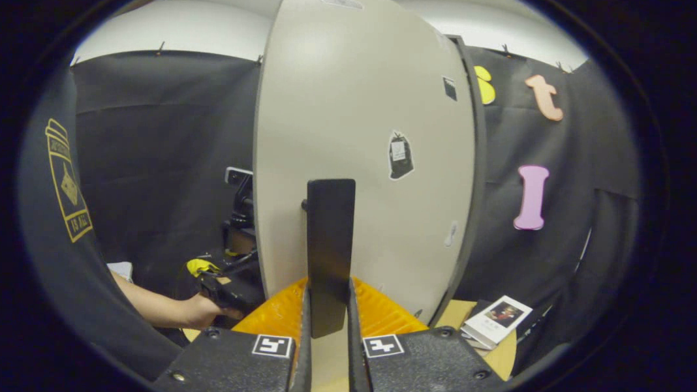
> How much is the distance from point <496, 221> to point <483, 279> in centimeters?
28.5
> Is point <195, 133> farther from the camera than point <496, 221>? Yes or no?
no
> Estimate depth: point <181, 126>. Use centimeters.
43.3
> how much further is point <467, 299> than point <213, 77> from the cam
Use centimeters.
24.0
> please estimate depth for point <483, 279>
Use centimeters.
69.6
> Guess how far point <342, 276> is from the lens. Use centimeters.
12.2
